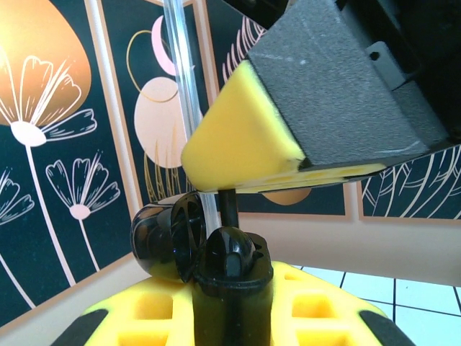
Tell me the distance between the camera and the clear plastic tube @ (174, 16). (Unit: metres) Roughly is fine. around 0.80 metres
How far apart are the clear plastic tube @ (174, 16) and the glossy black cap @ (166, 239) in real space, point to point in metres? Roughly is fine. around 0.87 metres
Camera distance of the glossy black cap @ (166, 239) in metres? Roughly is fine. around 0.07 metres
